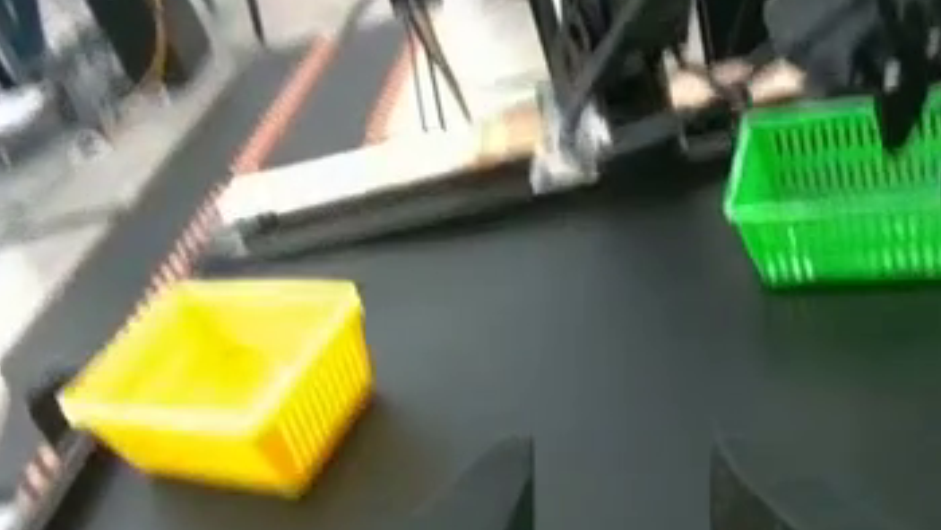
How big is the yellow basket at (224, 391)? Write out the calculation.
Real span ≈ 17.2 cm
Edges: (77, 381), (370, 391)
Span in the image = √((370 - 77)² + (391 - 381)²) = 293 px
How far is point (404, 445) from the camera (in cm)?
49.5
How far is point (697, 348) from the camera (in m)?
0.49
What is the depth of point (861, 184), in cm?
55.3
